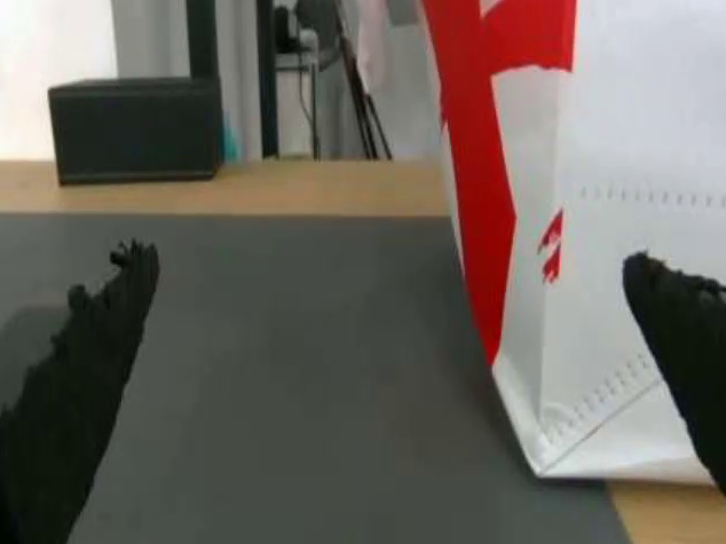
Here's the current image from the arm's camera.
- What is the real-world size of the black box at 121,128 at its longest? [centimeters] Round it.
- I make the black box at 121,128 about 21 cm.
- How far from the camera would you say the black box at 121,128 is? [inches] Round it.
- The black box at 121,128 sits about 28 in away.
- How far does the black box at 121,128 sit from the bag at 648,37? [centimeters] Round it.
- Looks like 65 cm.
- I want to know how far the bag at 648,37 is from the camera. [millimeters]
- 200 mm.
